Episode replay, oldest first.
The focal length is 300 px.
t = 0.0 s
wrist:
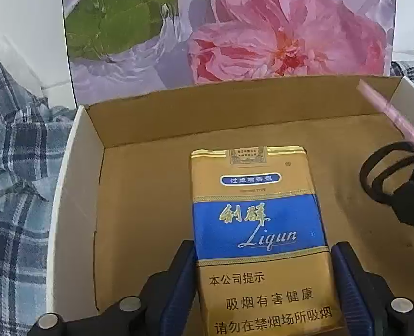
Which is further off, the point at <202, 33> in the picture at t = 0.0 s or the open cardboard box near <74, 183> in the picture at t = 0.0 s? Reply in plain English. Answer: The point at <202, 33> in the picture at t = 0.0 s sits farther back.
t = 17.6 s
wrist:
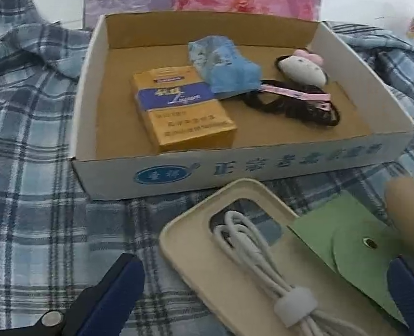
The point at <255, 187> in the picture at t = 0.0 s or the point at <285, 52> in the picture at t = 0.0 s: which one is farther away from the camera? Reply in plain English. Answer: The point at <285, 52> in the picture at t = 0.0 s is deeper.
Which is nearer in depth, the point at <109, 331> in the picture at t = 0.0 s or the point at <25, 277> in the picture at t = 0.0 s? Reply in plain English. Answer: The point at <109, 331> in the picture at t = 0.0 s, it seems.
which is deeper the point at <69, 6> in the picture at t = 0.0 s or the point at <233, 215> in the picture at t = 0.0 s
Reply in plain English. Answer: My answer is the point at <69, 6> in the picture at t = 0.0 s.
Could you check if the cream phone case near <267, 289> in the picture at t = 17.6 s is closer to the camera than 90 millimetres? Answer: no
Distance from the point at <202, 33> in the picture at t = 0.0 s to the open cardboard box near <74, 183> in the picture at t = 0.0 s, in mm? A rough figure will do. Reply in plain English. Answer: approx 152 millimetres
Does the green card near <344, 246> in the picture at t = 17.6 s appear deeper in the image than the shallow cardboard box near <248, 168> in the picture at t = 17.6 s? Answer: no
